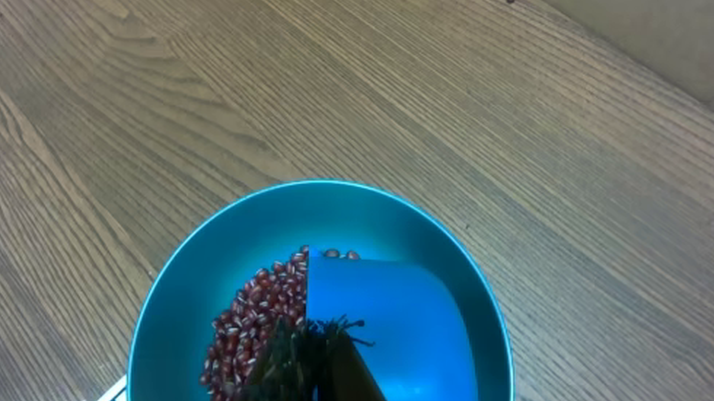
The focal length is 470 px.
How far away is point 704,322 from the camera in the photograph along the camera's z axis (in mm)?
313

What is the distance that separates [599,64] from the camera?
0.376 metres

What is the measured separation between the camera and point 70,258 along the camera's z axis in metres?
0.320

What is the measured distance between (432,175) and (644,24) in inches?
7.65

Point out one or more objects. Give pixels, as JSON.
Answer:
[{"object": "scoop", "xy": [392, 334]}]

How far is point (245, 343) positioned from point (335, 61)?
0.750ft

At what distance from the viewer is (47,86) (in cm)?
36.7

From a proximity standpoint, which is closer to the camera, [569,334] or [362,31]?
[569,334]

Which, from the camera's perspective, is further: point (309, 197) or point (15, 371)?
point (15, 371)

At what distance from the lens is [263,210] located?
0.240m

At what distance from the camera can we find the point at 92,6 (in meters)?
0.395

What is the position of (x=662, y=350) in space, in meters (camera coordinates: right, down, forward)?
(0.187, 0.092, 0.307)

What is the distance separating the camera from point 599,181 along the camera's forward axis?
34.4 cm

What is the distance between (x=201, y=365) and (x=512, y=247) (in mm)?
210

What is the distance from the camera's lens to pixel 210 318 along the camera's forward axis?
0.258 m

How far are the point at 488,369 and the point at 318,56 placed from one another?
10.49 inches

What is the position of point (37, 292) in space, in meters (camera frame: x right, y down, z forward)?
(-0.221, 0.064, 0.312)

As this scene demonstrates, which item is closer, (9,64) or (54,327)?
(54,327)
